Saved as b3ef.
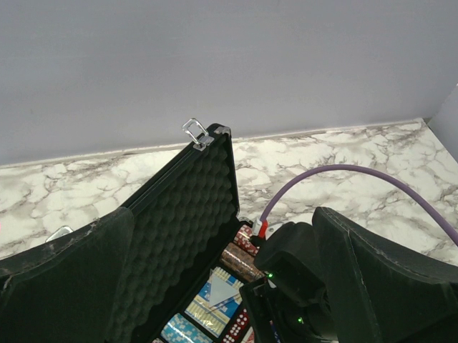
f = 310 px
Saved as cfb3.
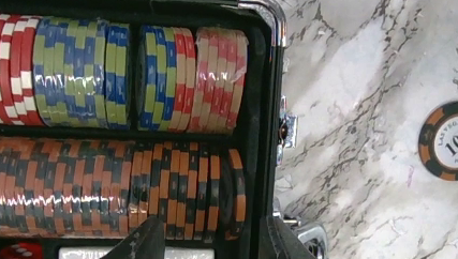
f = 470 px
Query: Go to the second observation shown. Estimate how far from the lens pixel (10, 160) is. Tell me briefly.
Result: 6.5 inches.
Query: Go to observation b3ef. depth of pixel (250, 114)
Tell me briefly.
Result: About 27.7 inches.
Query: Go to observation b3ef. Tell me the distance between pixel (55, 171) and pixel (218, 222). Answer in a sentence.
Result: The distance is about 14.6 inches.
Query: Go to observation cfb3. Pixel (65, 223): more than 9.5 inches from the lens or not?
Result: no
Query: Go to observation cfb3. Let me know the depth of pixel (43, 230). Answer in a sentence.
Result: I'd estimate 6.7 inches.
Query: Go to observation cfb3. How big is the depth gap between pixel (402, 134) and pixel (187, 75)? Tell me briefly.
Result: Estimated 2.4 inches.
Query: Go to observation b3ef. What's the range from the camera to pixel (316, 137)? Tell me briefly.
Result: Maybe 30.4 inches.
